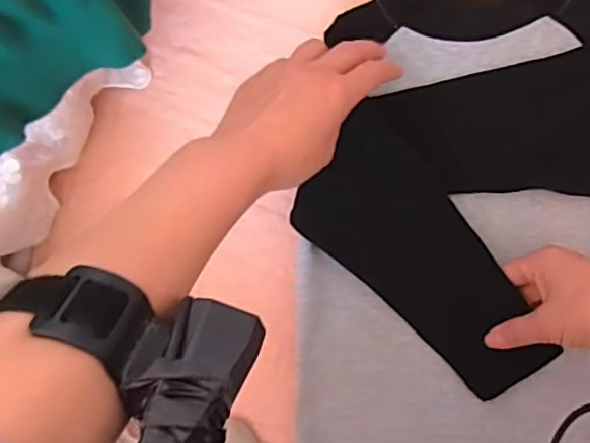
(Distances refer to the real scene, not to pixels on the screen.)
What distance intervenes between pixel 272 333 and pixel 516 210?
22.0 centimetres

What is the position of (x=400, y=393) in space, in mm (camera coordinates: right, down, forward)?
(84, 137, 475)

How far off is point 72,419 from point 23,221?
290 mm

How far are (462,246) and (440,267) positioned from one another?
0.075 ft

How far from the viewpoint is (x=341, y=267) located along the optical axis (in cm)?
48.1

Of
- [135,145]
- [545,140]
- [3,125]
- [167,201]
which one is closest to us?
[167,201]

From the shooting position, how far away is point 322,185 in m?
0.468

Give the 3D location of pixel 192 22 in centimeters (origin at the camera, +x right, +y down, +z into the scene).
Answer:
(-8.7, -16.9, 52.0)

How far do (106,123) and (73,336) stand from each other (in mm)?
322

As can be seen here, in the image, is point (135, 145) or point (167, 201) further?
point (135, 145)

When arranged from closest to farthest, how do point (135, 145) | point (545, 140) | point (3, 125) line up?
point (3, 125), point (545, 140), point (135, 145)

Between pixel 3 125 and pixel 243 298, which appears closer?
pixel 3 125

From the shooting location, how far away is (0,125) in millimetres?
402

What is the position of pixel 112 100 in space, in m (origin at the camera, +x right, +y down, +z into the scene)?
(-0.154, -0.103, 0.525)

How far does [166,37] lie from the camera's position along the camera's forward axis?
52.4 centimetres

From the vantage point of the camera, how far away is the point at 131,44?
0.439 meters

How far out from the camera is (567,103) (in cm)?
45.5

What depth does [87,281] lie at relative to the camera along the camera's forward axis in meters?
0.255

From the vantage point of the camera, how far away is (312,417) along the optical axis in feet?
1.569

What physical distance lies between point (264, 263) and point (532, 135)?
23.6 centimetres

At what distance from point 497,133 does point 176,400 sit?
33.0 cm

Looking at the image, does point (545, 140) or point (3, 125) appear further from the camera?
point (545, 140)

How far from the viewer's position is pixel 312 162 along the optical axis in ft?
1.228
